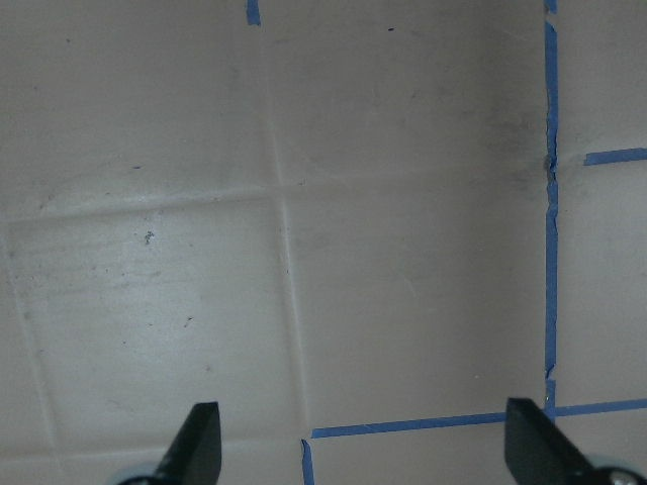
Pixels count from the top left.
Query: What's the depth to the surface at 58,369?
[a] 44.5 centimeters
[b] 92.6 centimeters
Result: [a] 44.5 centimeters
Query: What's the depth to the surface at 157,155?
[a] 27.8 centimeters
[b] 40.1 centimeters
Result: [b] 40.1 centimeters
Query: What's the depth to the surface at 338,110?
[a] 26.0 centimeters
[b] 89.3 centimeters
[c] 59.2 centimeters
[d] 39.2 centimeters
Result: [d] 39.2 centimeters
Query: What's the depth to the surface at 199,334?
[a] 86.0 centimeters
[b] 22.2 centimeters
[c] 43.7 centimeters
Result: [c] 43.7 centimeters
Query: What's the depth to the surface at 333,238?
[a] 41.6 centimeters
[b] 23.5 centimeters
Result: [a] 41.6 centimeters
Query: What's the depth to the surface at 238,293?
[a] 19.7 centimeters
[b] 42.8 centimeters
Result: [b] 42.8 centimeters
